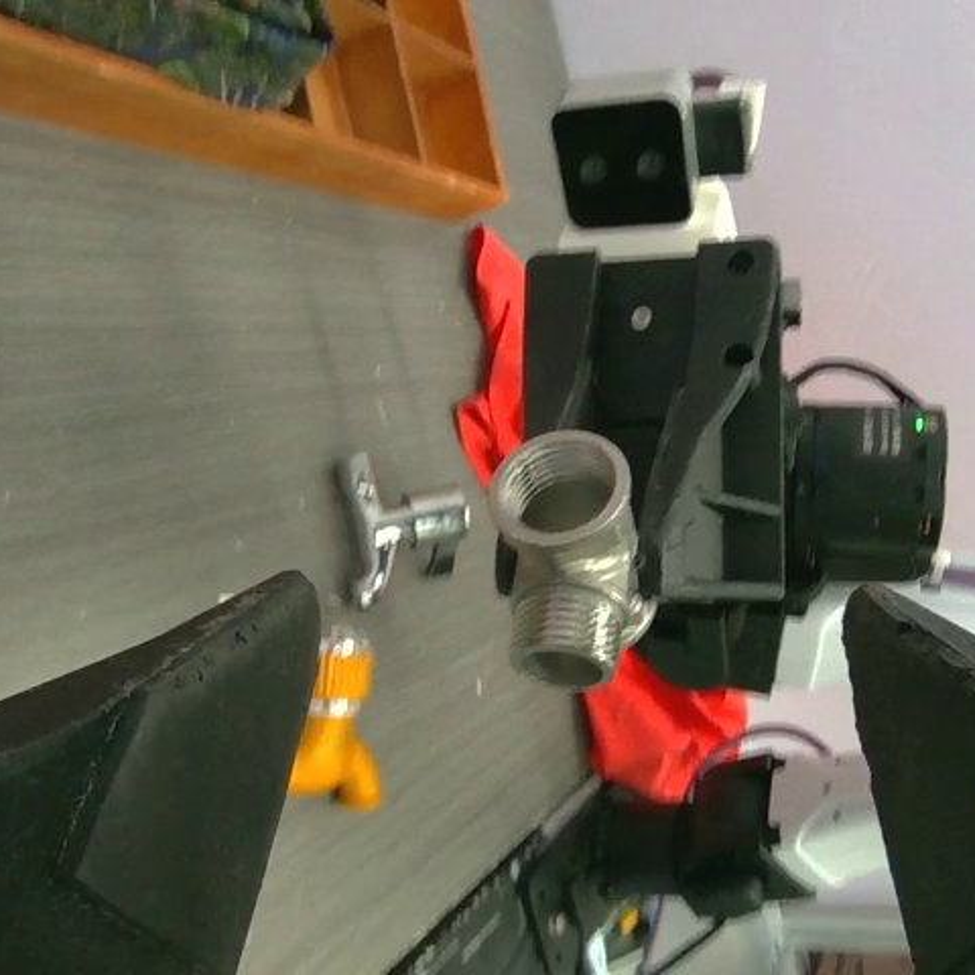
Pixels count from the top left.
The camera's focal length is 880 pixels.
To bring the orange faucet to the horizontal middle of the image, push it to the right.
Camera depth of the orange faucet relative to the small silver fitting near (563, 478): farther.
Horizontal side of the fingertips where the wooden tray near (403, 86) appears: left
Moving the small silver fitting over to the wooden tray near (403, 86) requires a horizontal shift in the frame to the left.
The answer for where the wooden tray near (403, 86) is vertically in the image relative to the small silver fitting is up.
